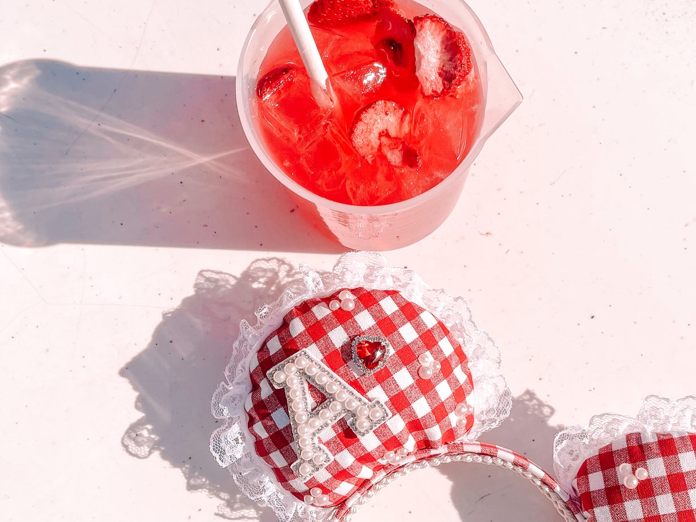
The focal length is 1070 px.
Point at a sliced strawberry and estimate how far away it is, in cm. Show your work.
Position in the image: (440, 56)
Edges: (432, 14), (447, 91)
Span in pixels = sqrt((447 - 432)^2 + (91 - 14)^2) = 78 px
Physical span ≈ 3.1 cm
Depth = focal length * physical span / span in pixels = 1070 * 3.1 / 78 = 42.5 cm
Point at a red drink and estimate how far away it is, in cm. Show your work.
Position in the image: (372, 100)
Edges: (266, 148), (473, 55)
Span in pixels = sqrt((473 - 266)^2 + (148 - 55)^2) = 227 px
Physical span ≈ 9.1 cm
Depth = focal length * physical span / span in pixels = 1070 * 9.1 / 227 = 42.9 cm
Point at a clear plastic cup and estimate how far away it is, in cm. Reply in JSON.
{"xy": [442, 194], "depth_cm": 42.7}
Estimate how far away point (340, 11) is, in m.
0.428
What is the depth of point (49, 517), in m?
0.493
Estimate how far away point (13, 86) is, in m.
0.514
